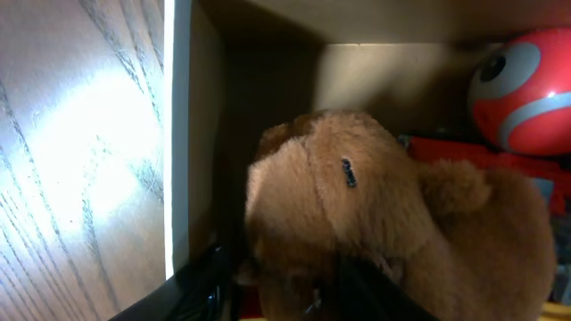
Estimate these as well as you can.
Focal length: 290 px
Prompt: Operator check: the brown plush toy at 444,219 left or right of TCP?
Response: Should be right.

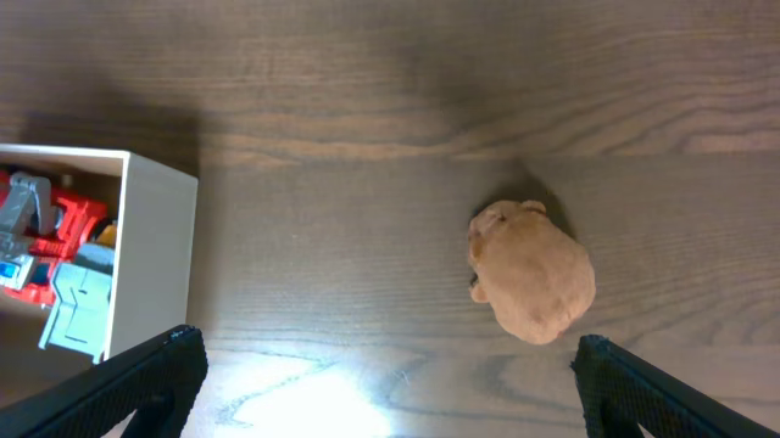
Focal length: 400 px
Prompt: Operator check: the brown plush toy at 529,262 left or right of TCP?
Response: Should be right.

